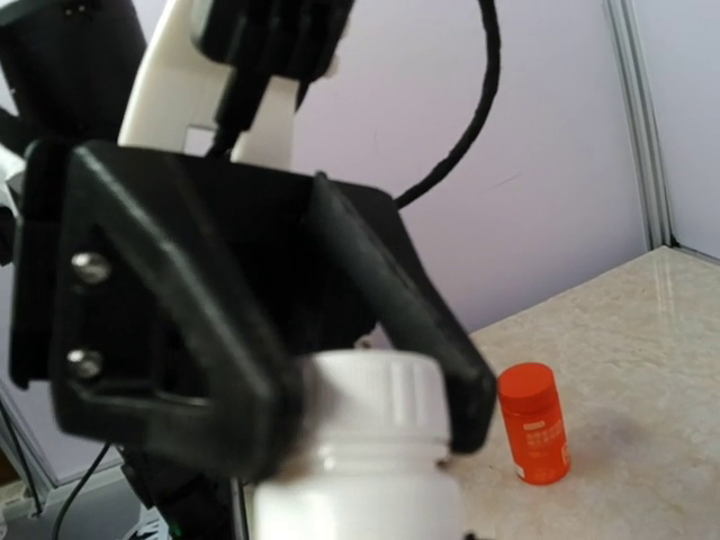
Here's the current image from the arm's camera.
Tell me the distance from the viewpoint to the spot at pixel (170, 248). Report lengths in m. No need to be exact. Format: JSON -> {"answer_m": 0.09}
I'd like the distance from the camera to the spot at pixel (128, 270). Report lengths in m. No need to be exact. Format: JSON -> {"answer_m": 0.11}
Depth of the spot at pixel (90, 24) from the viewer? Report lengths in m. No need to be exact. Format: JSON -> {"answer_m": 0.18}
